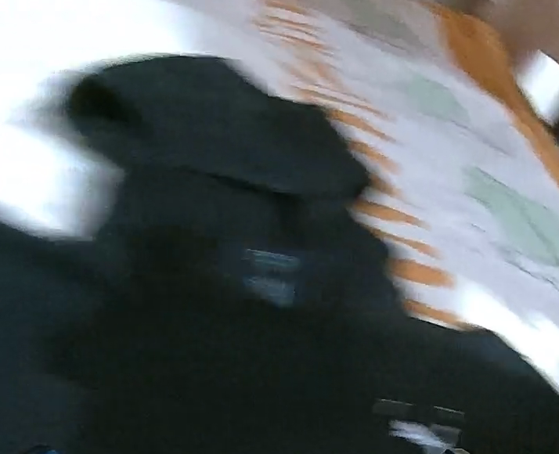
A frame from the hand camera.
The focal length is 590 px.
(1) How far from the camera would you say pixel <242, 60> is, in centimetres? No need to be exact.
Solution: 53 centimetres
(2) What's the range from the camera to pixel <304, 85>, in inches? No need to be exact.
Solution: 22 inches
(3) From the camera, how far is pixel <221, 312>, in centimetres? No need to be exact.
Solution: 25 centimetres
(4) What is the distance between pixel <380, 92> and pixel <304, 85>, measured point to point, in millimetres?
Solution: 150 millimetres
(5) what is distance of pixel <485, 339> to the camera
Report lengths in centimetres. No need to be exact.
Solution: 34 centimetres
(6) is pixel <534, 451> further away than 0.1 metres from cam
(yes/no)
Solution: yes
